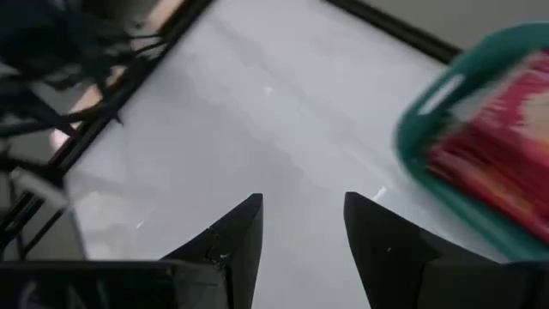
Hey, can you tell whether the red popcorn packet seen at <489, 155> is left or right of the gripper in this picture?
Answer:
right
Should the teal basket seen at <481, 64> go left or right if it is to be horizontally centred in this photo?
Answer:
left
Would the gripper's fingertips be past the teal basket seen at <481, 64> after a 0.3 meters push forward?
Answer:
yes
In the image, going from the teal basket seen at <481, 64> to the red popcorn packet seen at <489, 155>, is the direction up or down?
Answer:
down
